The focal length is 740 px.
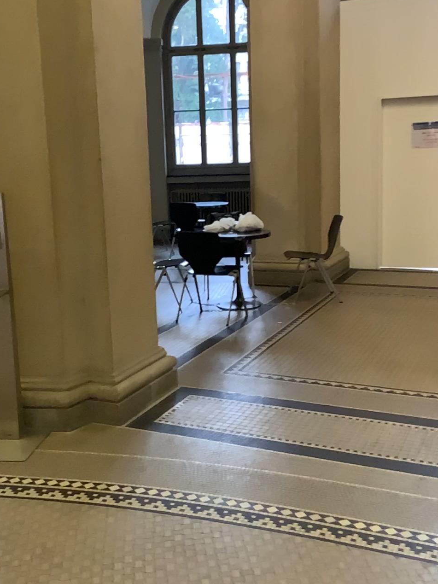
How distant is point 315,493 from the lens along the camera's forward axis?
10.8 ft

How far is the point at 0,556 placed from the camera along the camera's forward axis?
2.86 meters

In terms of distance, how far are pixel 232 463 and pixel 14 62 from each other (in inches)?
92.9

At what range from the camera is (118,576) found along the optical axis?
8.91 ft

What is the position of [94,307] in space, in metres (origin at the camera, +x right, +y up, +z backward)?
(-0.71, -0.09, -4.17)

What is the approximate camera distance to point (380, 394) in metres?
4.49

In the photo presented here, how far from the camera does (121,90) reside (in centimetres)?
416

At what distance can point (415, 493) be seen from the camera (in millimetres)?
3275

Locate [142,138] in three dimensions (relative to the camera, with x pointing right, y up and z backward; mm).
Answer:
(-464, 929, -4407)

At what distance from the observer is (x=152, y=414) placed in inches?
169

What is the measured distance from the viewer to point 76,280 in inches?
162

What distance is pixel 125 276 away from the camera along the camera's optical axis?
4321mm

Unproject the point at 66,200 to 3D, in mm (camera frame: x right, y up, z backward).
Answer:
(-849, 508, -4054)

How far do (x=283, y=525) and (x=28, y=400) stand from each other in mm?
1765
